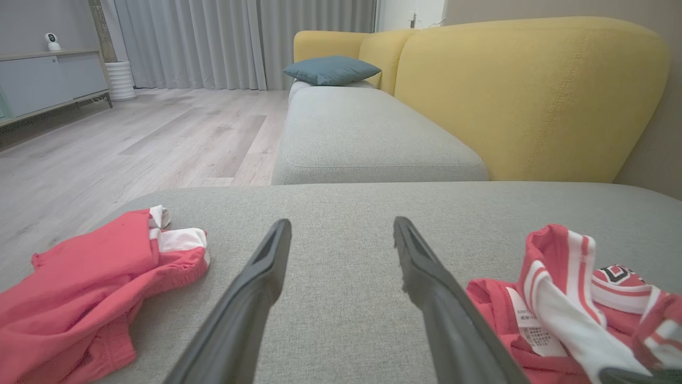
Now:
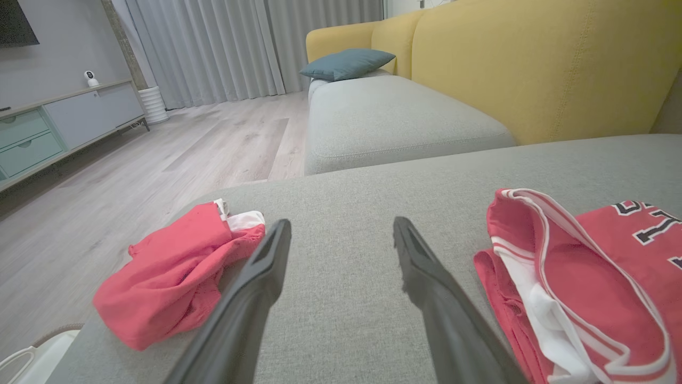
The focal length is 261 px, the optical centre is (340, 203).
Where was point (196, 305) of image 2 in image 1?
[94, 354]
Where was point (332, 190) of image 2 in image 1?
[295, 209]
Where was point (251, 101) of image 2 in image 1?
[229, 91]
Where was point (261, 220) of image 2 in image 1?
[202, 241]
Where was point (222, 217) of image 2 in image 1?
[153, 234]
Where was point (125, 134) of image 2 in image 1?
[83, 108]
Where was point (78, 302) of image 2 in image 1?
out of view
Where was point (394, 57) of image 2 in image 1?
[380, 72]
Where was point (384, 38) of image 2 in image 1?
[372, 51]
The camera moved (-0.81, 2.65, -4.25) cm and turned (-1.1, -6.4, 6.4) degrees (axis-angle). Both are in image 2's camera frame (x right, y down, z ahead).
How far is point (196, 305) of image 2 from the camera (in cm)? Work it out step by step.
In image 1: (94, 354)
Lens distortion: too large to triangulate
Depth by eye ≈ 23.1 cm
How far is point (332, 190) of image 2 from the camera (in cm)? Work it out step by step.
In image 1: (295, 209)
Lens distortion: small
Without the rotation = (295, 209) rotated by (1.1, 6.4, -6.4) degrees = (325, 207)
Shift in y = 207 − 190 = 17 px
Pixels from centre = 207 − 203 = 4 px
Depth = (focal length × move down − pixels from centre × move ahead) ÷ shift = (261 × 2.65 − 4 × (-4.25)) ÷ 17 = (691.65 − (-17)) ÷ 17 = 708.65 ÷ 17 = 41.7 cm
